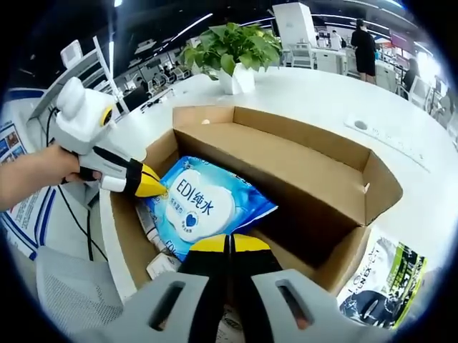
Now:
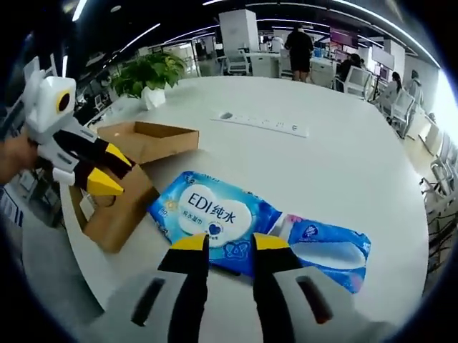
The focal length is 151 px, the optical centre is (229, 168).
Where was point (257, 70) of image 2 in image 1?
[322, 67]
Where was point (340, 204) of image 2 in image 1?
out of view
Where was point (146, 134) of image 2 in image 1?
[259, 129]
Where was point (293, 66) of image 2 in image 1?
[359, 68]
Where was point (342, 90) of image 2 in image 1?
[406, 100]
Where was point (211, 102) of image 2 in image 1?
[326, 99]
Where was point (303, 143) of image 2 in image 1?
[430, 179]
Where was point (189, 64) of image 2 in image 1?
hidden
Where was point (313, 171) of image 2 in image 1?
out of view
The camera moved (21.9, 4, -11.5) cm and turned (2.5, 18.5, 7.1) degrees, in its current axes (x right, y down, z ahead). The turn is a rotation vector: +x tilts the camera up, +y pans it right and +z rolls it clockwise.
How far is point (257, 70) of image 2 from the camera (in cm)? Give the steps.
Match in image 1: (322, 67)
Lens distortion: too large to triangulate
Estimated depth ≈ 250.3 cm
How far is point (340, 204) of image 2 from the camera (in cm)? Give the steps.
Match in image 1: out of view, so can't triangulate
Estimated depth ≈ 20.9 cm
